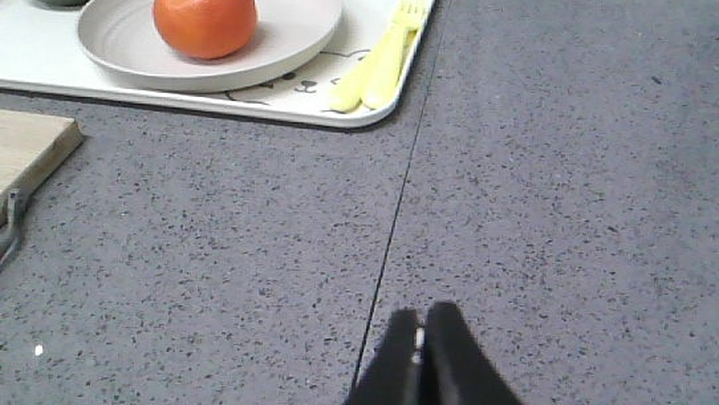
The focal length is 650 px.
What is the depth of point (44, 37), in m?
0.53
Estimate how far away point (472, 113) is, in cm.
46.2
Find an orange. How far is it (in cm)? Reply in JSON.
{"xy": [204, 9], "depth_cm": 46.1}
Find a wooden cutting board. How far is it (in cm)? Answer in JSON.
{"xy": [36, 142], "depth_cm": 39.9}
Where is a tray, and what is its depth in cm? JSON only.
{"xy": [36, 33], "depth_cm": 53.4}
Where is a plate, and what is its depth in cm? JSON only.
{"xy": [299, 5], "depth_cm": 57.5}
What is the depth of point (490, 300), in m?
0.33
